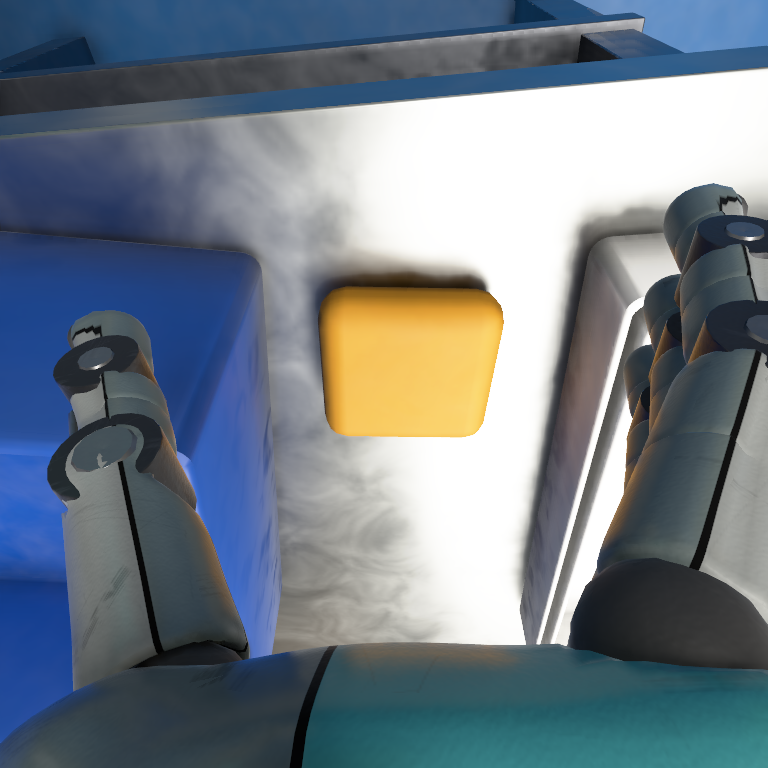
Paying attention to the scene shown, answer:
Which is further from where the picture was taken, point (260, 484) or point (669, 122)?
point (260, 484)

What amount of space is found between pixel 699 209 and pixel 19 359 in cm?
22.0

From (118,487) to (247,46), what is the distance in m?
1.092

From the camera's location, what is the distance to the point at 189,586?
6.7 cm

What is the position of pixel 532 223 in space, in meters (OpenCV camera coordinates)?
(0.075, -0.081, 0.267)

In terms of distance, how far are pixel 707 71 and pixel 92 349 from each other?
26.0cm

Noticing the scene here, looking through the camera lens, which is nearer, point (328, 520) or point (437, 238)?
point (437, 238)

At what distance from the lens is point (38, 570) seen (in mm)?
482

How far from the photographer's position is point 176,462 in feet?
0.296

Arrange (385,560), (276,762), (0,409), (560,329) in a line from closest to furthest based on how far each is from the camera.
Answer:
(276,762) → (0,409) → (560,329) → (385,560)

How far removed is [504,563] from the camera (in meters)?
0.489

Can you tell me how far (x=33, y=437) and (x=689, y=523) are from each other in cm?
18.8

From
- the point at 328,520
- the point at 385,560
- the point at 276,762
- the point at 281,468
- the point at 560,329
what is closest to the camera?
the point at 276,762

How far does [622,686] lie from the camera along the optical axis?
0.035 m

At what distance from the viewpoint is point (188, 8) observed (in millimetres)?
912

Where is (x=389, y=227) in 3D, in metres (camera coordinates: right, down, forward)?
(0.003, -0.080, 0.268)

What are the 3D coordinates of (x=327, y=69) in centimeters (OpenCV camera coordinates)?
(-6.7, -37.2, 62.4)

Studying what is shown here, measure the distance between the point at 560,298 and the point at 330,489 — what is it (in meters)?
0.226

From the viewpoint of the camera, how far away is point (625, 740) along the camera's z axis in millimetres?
31

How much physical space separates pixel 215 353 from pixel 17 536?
362mm

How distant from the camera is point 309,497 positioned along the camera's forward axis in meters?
0.421

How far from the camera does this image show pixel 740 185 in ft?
0.832
